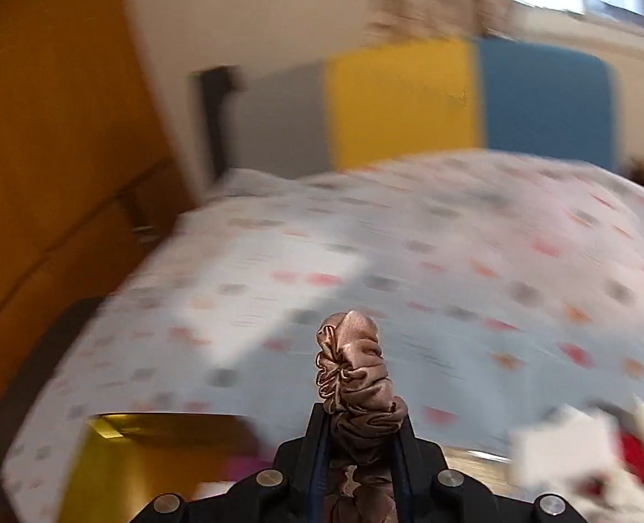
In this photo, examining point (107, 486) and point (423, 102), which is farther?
point (423, 102)

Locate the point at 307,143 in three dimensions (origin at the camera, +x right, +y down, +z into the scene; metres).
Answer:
(-0.047, -0.344, 0.946)

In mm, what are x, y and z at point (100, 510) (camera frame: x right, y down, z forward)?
(-318, 308, 290)

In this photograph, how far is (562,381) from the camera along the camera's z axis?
291 millimetres

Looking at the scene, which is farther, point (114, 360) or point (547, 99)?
point (547, 99)

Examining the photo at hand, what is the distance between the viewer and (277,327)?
483 mm

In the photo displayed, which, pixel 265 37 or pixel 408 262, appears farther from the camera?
pixel 265 37

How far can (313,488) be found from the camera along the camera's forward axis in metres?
0.069

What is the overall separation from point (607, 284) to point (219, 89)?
4.033 feet

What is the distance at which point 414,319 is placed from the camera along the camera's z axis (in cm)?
43.7

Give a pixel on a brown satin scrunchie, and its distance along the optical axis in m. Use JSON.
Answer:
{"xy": [352, 373], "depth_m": 0.095}

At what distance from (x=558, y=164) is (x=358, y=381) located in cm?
72.3

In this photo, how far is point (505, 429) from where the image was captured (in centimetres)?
27.1

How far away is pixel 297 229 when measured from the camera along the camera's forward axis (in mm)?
639

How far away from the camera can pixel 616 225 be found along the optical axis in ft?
1.346

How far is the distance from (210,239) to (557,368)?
0.773 m

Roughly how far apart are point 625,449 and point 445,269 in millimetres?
378

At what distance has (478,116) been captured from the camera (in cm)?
72.1
